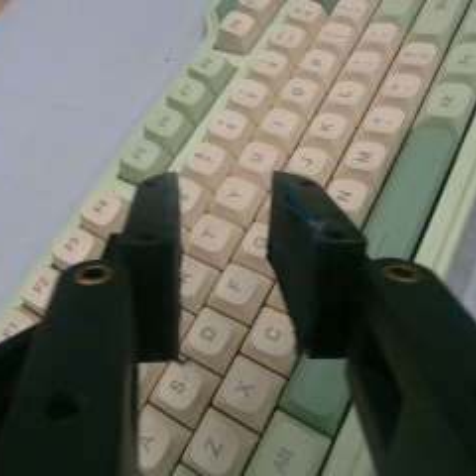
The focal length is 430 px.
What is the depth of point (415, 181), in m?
0.151
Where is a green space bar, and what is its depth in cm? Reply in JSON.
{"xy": [393, 231], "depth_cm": 14.4}
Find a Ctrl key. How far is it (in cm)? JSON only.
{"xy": [290, 451], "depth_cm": 12.0}
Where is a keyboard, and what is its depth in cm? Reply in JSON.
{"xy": [350, 94], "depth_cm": 17.7}
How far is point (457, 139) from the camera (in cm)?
16.1
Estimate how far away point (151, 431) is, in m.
0.131
